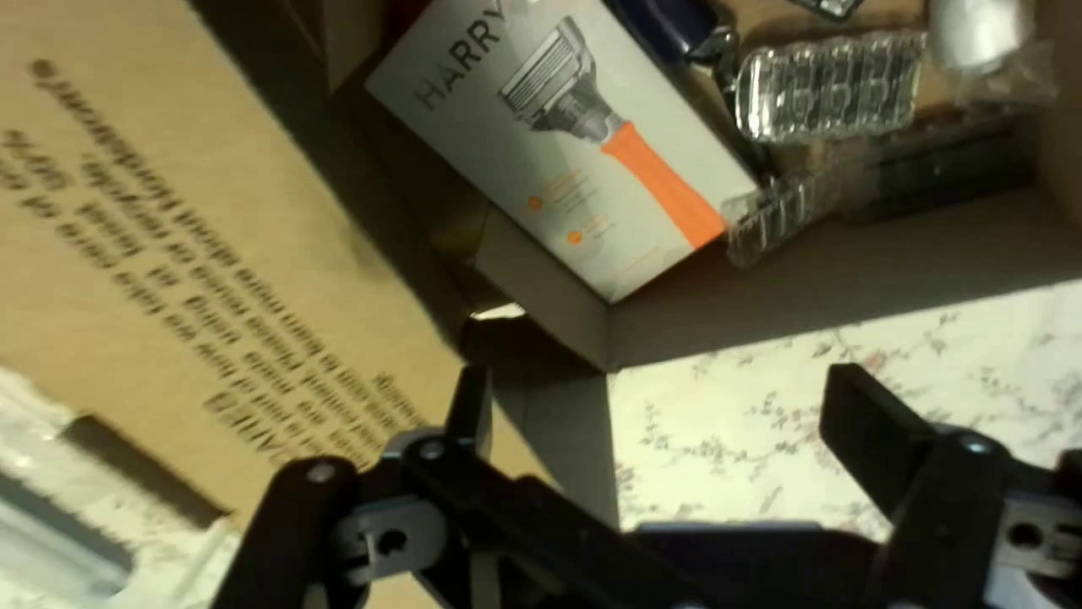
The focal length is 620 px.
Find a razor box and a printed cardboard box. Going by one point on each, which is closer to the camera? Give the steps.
Razor box: at (542, 169), depth ≈ 33.3 cm
Printed cardboard box: at (193, 278), depth ≈ 14.8 cm
Compare the depths: 14.8 < 33.3
Closer: printed cardboard box
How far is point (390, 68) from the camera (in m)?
0.304
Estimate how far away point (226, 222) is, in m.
0.142
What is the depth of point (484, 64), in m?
0.299
